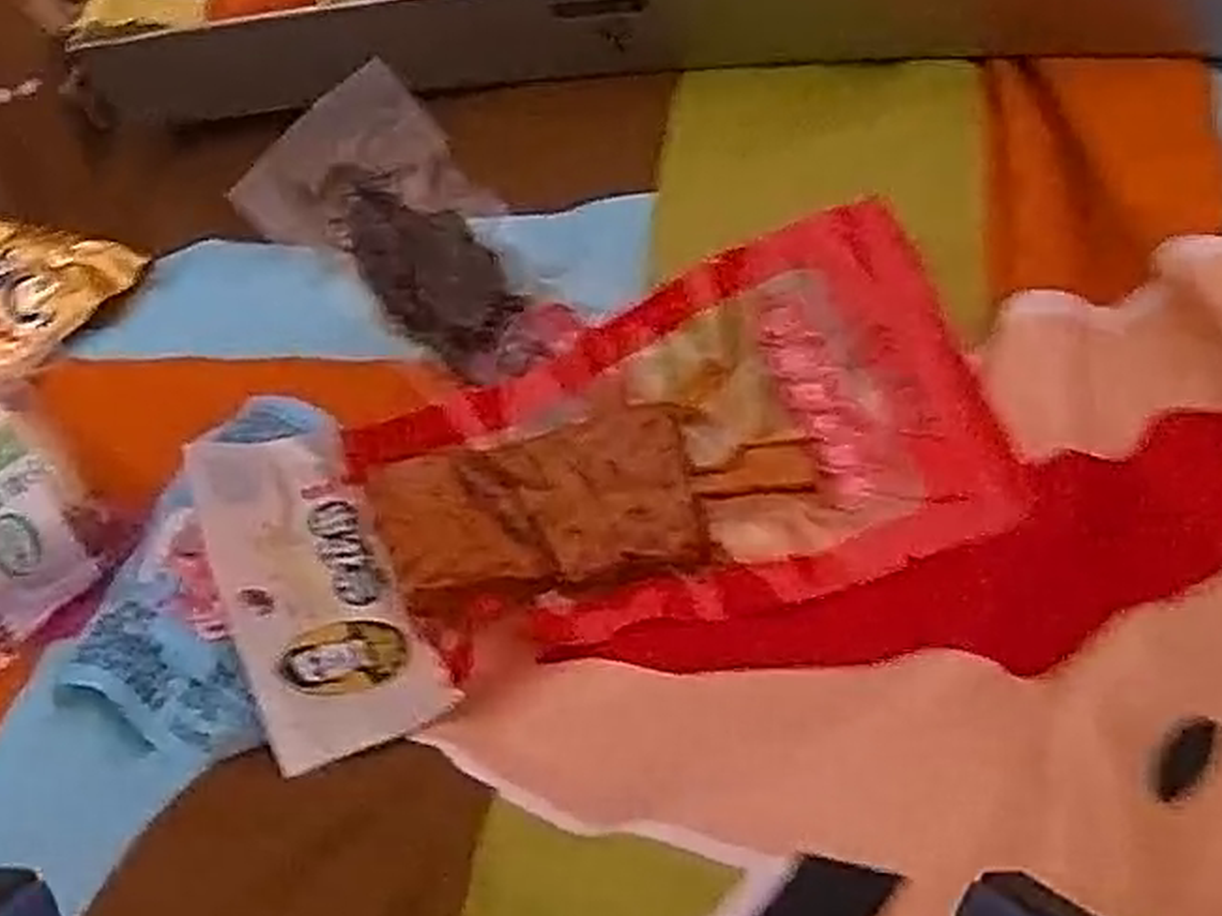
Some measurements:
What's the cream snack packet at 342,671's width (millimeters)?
35 millimeters.
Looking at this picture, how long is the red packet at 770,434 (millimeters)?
125 millimeters.
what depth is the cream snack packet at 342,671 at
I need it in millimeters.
275 millimeters.
